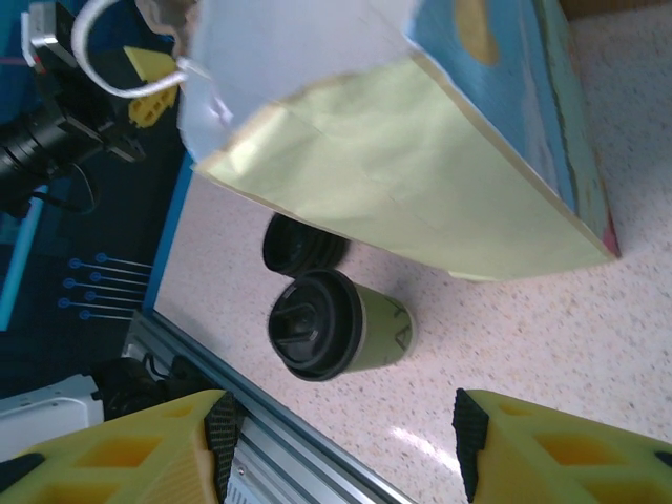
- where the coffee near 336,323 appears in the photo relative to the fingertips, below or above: above
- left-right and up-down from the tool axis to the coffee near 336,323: left 3 millimeters / down 102 millimeters
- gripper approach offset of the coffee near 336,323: 175 millimeters
